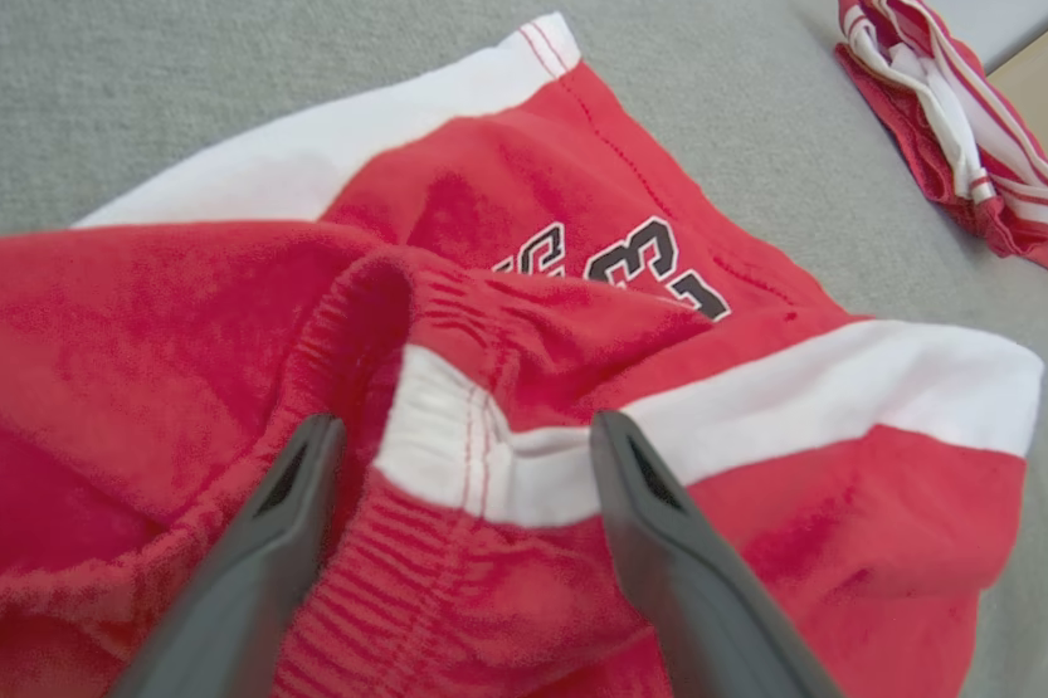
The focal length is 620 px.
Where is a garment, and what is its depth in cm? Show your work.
Location: (986, 174)
Endpoints: (906, 158), (994, 88)
Size in pixels = sqrt((994 - 906)^2 + (158 - 88)^2) = 112 px
Physical size: about 5.5 cm
Distance from the camera = focal length * physical size / size in pixels = 620 * 5.5 / 112 = 30.4 cm
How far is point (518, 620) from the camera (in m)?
0.090
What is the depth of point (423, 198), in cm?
12.9
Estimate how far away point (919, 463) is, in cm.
12.7
